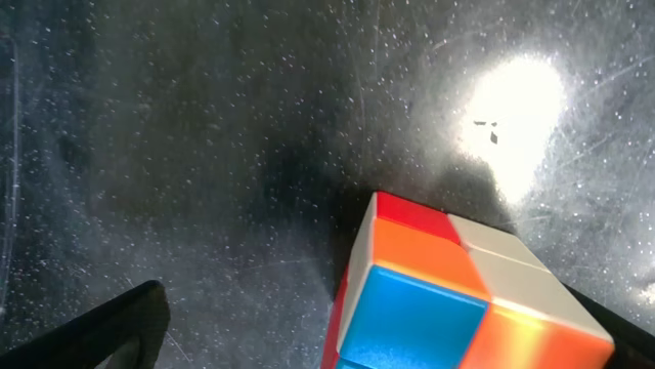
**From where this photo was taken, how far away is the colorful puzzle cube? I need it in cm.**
6.6 cm

